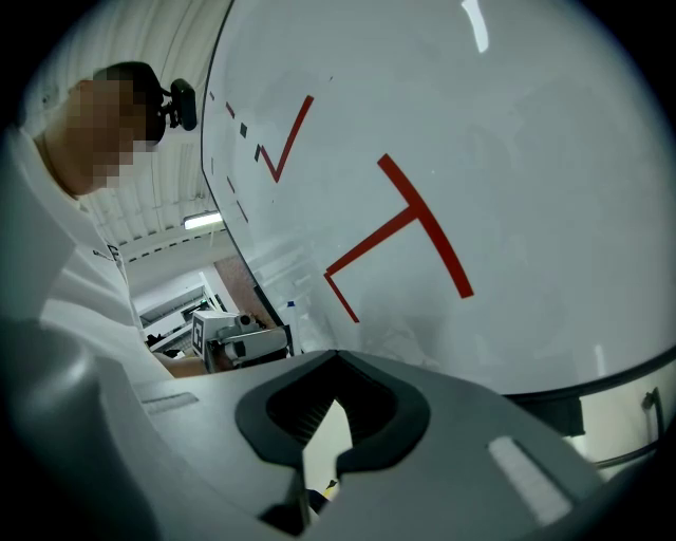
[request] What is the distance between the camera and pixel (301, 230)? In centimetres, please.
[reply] 20.6
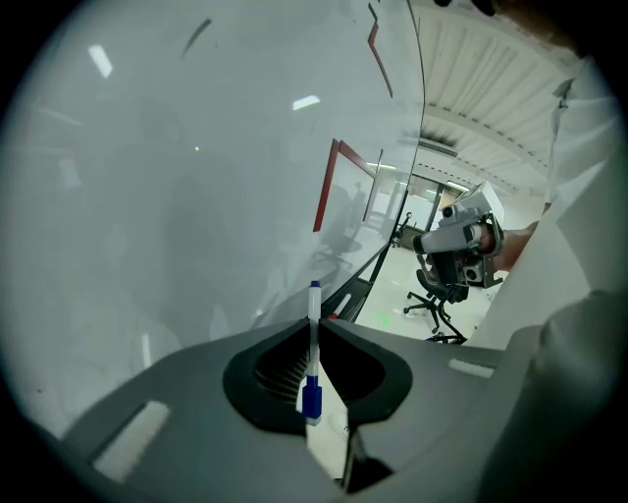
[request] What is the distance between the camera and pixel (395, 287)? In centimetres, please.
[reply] 212.1
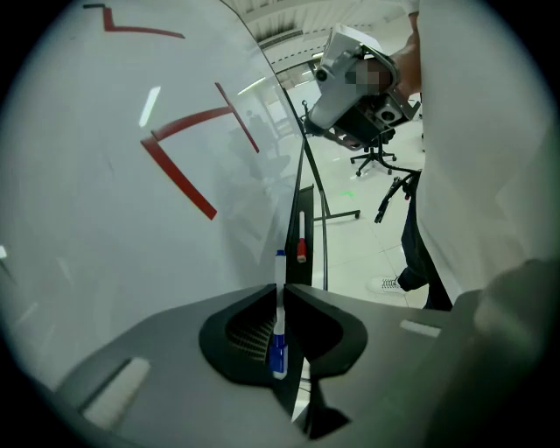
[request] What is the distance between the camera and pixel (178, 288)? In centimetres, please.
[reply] 7.0
